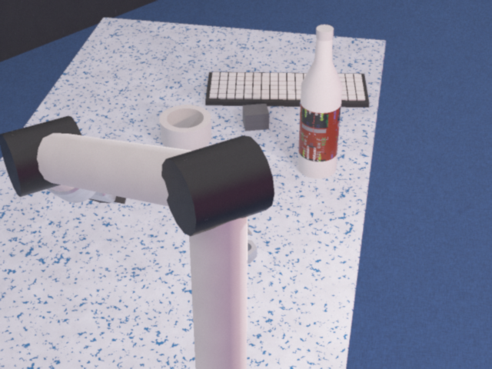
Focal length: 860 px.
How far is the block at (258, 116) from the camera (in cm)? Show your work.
Actual size ≈ 5.5 cm
Edges: (242, 118), (268, 116)
Apparent size = √((268 - 242)² + (118 - 116)²) = 26 px
Distance from the camera = focal length · actual size / apparent size = 860 · 5.5 / 26 = 181.9 cm
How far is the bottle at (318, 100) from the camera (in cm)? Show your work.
Actual size ≈ 7.4 cm
Edges: (301, 100), (341, 102)
Apparent size = √((341 - 301)² + (102 - 100)²) = 40 px
Distance from the camera = focal length · actual size / apparent size = 860 · 7.4 / 40 = 159.1 cm
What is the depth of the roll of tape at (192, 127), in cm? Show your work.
Actual size ≈ 10.2 cm
Edges: (160, 127), (211, 127)
Apparent size = 211 - 160 = 51 px
Distance from the camera = focal length · actual size / apparent size = 860 · 10.2 / 51 = 172.0 cm
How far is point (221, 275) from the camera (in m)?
0.78
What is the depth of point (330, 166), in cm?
165.7
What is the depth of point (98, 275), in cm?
144.6
